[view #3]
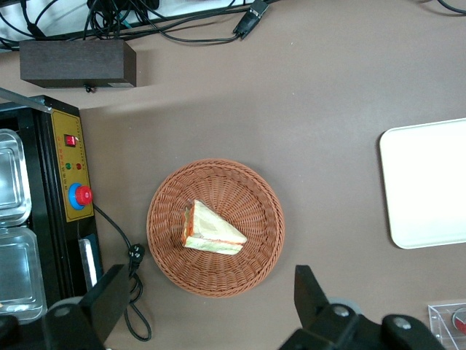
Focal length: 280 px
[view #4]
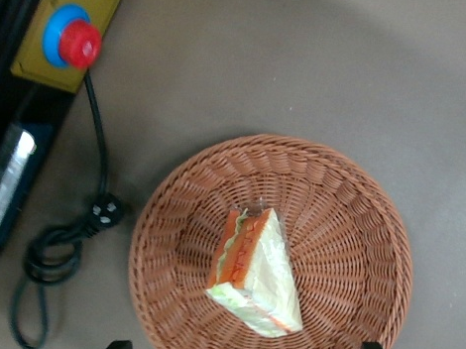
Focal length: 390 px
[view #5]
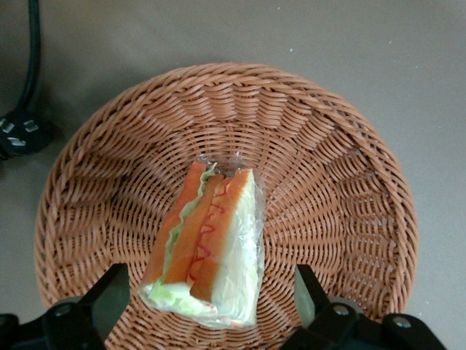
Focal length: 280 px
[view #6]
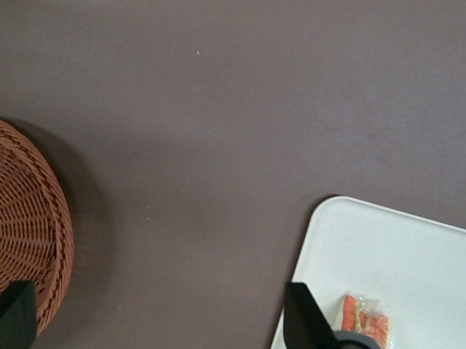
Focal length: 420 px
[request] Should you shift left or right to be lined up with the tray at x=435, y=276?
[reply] Right.
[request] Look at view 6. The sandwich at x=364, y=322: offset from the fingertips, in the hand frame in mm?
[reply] 193 millimeters to the right, 174 millimeters down, 255 millimeters forward.
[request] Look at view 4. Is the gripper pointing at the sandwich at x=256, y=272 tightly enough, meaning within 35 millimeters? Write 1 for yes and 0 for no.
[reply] 1
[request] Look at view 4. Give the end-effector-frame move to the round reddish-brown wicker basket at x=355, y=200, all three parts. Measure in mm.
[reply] 93 millimeters to the right, 37 millimeters up, 242 millimeters forward.
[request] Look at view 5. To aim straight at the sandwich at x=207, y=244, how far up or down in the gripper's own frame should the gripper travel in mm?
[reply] 18 millimeters up.
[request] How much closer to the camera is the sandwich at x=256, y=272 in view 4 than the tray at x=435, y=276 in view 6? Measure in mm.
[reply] 123 millimeters.
